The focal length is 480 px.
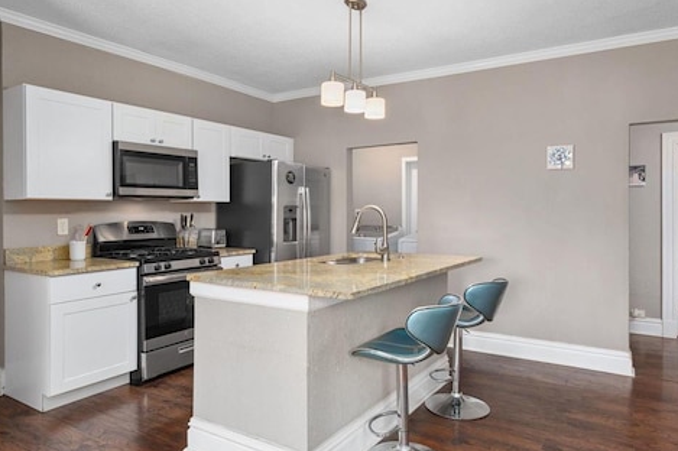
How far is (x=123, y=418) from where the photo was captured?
295cm

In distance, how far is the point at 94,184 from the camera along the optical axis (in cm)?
349

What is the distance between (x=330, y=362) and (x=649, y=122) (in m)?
3.11

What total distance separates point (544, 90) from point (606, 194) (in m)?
0.99

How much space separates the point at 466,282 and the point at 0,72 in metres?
3.94

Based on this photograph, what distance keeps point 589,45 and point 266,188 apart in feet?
9.74

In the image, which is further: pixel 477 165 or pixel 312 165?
pixel 312 165

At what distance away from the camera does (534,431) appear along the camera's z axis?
9.16 feet

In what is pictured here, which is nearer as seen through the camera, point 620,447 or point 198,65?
point 620,447

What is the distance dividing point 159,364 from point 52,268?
1035mm

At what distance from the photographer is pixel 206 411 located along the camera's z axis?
8.30 ft

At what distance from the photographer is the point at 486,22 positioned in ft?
11.2

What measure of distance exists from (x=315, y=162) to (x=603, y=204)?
2.81m

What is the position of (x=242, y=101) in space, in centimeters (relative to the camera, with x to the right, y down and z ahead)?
(-105, -134, 518)

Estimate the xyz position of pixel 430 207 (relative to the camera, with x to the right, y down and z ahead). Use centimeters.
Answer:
(86, -17, 459)

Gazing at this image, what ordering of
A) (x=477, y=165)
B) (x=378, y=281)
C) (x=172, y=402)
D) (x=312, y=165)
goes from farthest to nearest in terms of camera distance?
(x=312, y=165) → (x=477, y=165) → (x=172, y=402) → (x=378, y=281)

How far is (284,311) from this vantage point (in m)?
2.25

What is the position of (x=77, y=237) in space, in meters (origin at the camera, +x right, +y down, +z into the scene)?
(-1.96, 0.09, 3.62)

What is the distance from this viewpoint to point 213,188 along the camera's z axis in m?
4.45

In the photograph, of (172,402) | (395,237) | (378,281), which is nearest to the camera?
(378,281)

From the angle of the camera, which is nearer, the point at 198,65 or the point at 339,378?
the point at 339,378

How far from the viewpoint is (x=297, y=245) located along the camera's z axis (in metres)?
4.75

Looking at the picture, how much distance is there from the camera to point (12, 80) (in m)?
3.26
